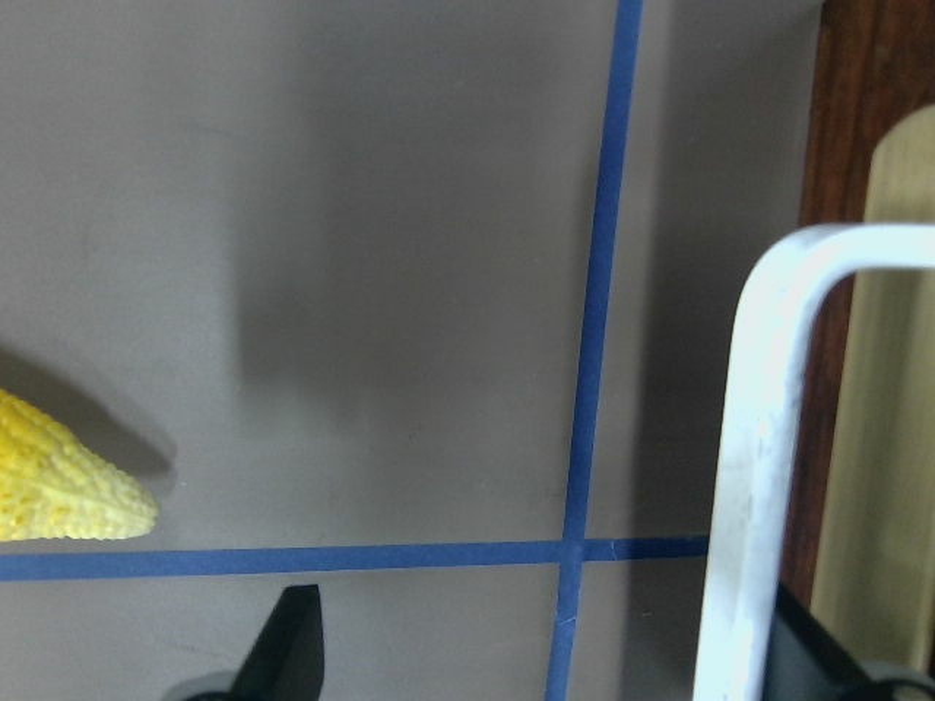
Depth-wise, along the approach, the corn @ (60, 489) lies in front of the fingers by 4.1 cm.
